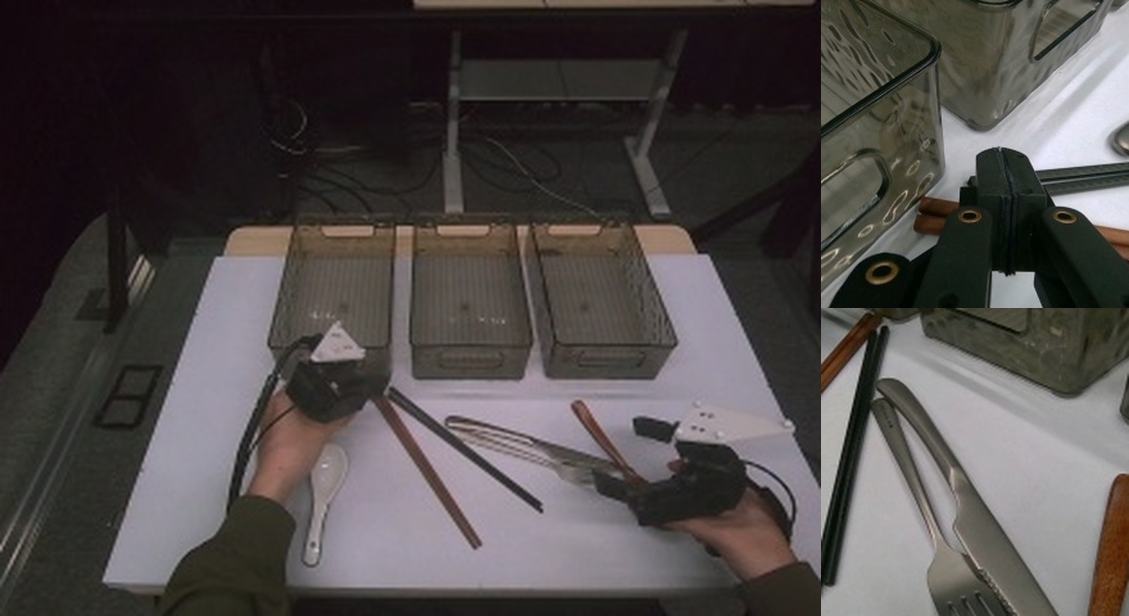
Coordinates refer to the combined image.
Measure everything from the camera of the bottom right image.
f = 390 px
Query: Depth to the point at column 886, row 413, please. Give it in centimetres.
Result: Close to 24.8 centimetres.
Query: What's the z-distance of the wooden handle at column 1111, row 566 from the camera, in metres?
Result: About 0.158 metres.
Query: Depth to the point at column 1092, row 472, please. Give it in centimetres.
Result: 20.2 centimetres, roughly.
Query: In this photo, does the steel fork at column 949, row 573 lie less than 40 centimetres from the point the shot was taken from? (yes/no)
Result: yes
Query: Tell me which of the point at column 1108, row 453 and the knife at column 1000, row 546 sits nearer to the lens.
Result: The knife at column 1000, row 546 is nearer the lens.
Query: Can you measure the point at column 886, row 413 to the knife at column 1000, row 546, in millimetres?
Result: Just about 122 millimetres.
